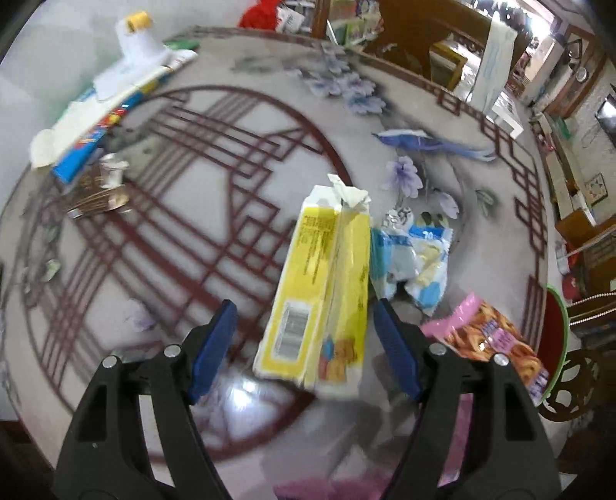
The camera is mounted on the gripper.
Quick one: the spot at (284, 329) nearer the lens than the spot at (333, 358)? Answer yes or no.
no

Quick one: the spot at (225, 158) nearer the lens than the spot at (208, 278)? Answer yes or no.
no

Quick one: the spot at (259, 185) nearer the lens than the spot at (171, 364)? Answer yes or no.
no

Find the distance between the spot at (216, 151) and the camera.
0.206 m

